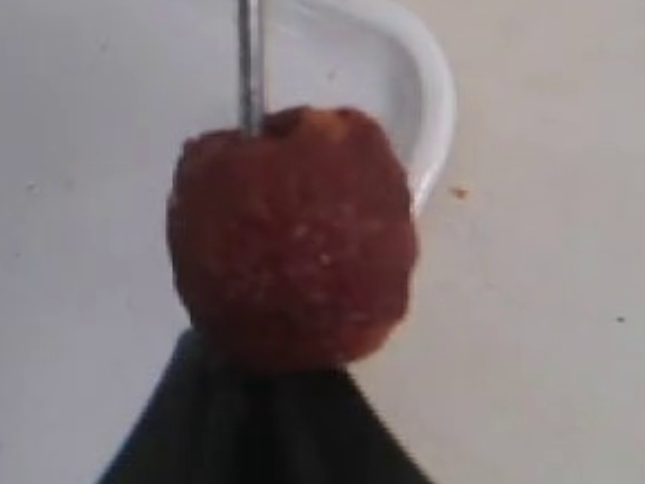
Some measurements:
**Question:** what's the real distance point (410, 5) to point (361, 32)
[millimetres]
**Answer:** About 13 mm

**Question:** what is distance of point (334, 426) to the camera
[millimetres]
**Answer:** About 96 mm

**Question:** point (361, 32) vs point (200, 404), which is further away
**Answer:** Point (361, 32)

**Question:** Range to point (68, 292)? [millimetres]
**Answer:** About 291 mm

